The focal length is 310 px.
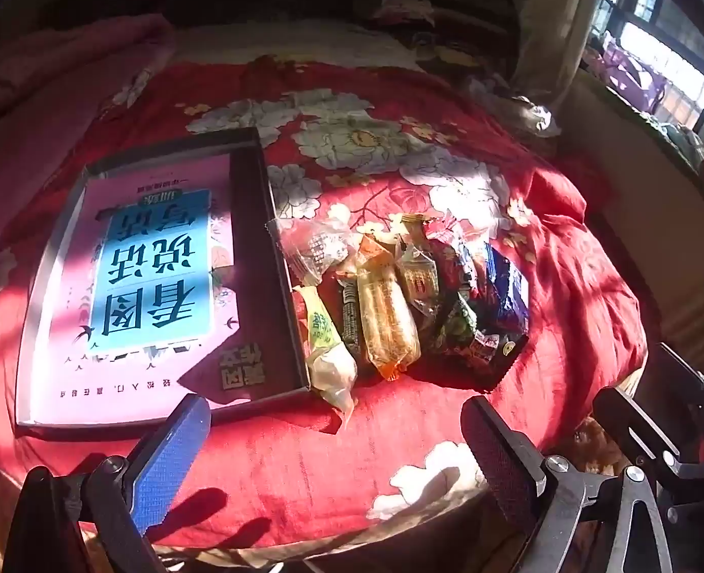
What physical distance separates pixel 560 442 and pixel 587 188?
1456mm

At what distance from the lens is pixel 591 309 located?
10.72 inches

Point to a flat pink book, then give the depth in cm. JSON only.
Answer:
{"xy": [152, 291], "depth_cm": 21.3}

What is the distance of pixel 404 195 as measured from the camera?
0.990ft

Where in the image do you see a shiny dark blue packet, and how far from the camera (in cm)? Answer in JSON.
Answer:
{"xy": [508, 291], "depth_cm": 21.5}

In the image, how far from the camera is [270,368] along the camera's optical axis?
0.197 metres

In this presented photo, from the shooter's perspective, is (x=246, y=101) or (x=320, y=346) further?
(x=246, y=101)

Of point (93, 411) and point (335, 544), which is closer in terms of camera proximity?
point (93, 411)

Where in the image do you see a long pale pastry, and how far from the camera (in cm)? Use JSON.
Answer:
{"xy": [388, 316], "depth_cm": 20.4}

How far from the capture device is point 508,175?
34.8 centimetres

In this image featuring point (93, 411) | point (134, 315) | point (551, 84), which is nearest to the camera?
point (93, 411)

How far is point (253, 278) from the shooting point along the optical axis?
0.236 metres

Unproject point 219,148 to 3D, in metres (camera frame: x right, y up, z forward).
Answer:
(-0.150, 0.161, 0.315)

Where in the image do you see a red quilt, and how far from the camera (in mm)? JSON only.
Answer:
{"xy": [396, 449], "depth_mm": 183}

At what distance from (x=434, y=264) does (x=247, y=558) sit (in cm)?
26.6

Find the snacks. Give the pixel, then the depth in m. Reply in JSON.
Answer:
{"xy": [411, 295], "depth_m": 0.221}

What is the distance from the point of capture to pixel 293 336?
209mm

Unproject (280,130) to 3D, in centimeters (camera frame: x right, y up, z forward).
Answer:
(-9.0, 20.4, 36.5)

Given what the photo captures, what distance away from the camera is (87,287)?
0.662 ft

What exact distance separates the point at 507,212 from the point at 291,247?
280mm

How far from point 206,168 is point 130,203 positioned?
0.092 meters

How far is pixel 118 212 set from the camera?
0.253 metres
